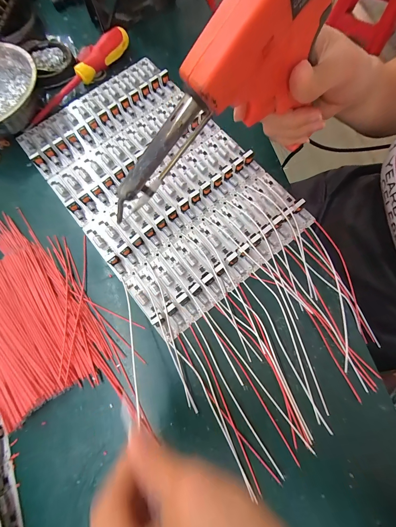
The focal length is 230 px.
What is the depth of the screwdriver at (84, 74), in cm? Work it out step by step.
Opposite edges: (29, 125), (128, 38)
Real span parallel to the image plane ≈ 16.0 cm
Span in the image = √((128 − 29)² + (125 − 38)²) = 132 px
Depth = focal length × real span ÷ span in the image = 230 × 16.0 ÷ 132 = 27.9 cm
